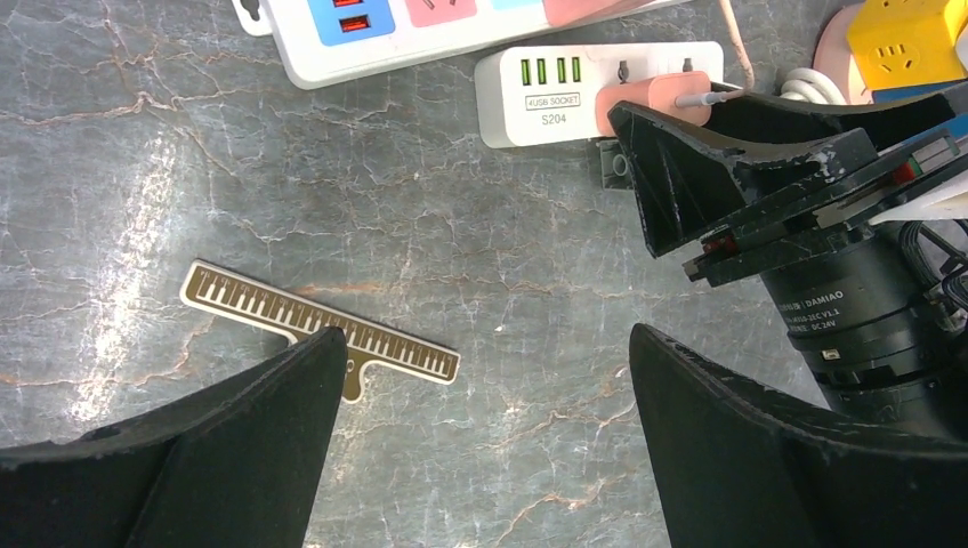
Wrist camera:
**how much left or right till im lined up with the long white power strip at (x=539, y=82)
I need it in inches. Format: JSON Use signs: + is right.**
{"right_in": 1.1}

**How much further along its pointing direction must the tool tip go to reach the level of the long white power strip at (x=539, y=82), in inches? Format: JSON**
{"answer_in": 6.2}

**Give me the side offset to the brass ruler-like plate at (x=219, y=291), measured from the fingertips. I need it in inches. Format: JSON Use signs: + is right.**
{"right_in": -4.9}

